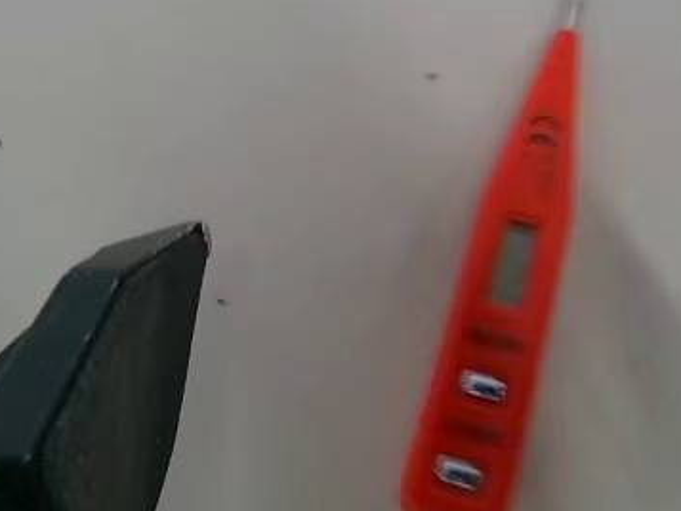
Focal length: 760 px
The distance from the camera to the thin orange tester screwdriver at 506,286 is 5.0 inches.
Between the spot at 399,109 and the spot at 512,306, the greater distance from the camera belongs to the spot at 399,109.
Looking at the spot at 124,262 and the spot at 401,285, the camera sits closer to the spot at 124,262.
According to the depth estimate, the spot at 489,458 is 4.5 inches from the camera.
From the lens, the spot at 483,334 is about 4.9 inches away.
